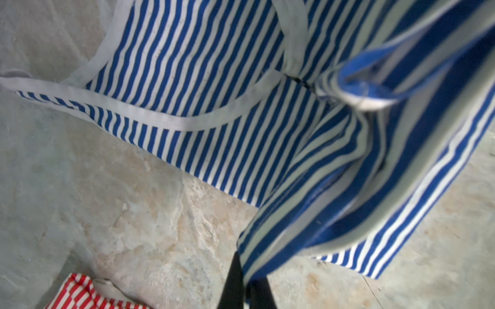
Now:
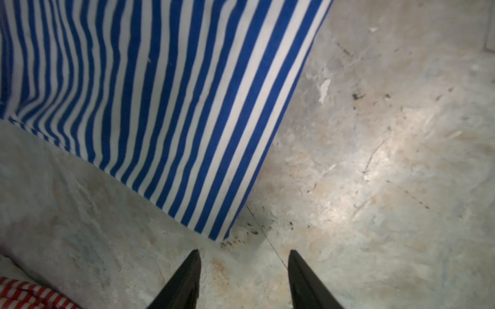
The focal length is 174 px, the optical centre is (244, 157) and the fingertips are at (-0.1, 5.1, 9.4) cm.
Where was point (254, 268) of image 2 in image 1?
[340, 278]
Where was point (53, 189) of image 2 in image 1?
[178, 222]
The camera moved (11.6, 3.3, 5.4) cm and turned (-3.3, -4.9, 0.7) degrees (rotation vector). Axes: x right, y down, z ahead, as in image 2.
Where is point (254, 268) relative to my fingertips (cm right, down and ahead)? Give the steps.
Match in image 1: (340, 278)
Lens distortion: small
Corrected for the turn = (340, 278) rotated by (3.3, 4.9, -0.7) degrees = (358, 268)
Disparity in x = 358 - 254 = 104 px
Pixels from centre = 358 - 244 = 114 px
Depth = (focal length × move right - pixels from centre × move ahead) / disparity = (174 × 11.6 - 114 × 5.4) / 104 = (2018.4 - 615.6) / 104 = 1402.8 / 104 = 13.5 cm
Right of the camera ≈ 0.8 cm
Down from the camera ≈ 8.1 cm
From the fingertips = (right, down, depth) - fingertips = (0.8, 8.1, 13.5) - (-0.1, 5.1, 9.4) = (0.9, 3.0, 4.1) cm
Between the fingers? no
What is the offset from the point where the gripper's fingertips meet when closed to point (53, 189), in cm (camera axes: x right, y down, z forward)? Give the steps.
Match in image 1: (178, 222)
Lens distortion: small
Corrected for the turn = (178, 222) rotated by (3.3, 4.9, -0.7) degrees = (196, 210)
Disparity in x = 196 - 53 = 143 px
Pixels from centre = 196 - 244 = -48 px
Depth = (focal length × move right - pixels from centre × move ahead) / disparity = (174 × 11.6 - (-48) × 5.4) / 143 = (2018.4 - (-259.2)) / 143 = 2277.6 / 143 = 15.9 cm
Right of the camera ≈ -17.6 cm
Down from the camera ≈ 2.8 cm
From the fingertips = (right, down, depth) - fingertips = (-17.6, 2.8, 15.9) - (-0.1, 5.1, 9.4) = (-17.5, -2.3, 6.5) cm
Between the fingers? no
